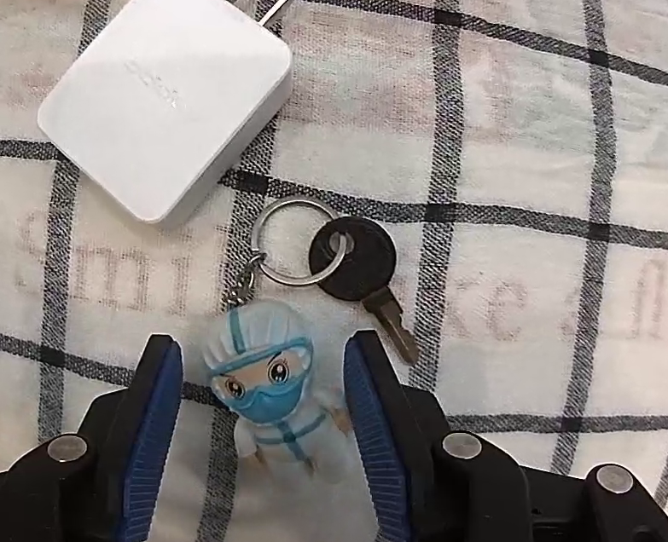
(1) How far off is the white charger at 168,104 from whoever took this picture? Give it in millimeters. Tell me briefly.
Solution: Seen from the camera, the white charger at 168,104 lies at a depth of 110 millimeters.
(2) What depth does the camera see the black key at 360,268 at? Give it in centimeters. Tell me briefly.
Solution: The depth of the black key at 360,268 is 13.1 centimeters.
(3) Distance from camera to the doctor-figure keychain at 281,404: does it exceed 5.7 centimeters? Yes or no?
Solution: yes
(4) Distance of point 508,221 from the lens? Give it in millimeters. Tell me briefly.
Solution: From the viewpoint of this photo, point 508,221 is 142 millimeters away.
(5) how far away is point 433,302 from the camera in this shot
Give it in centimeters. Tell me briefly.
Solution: Relative to the camera, point 433,302 sits at a depth of 14.0 centimeters.
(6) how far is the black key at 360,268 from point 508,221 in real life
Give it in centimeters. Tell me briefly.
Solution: The distance separating point 508,221 and the black key at 360,268 is roughly 4.5 centimeters.
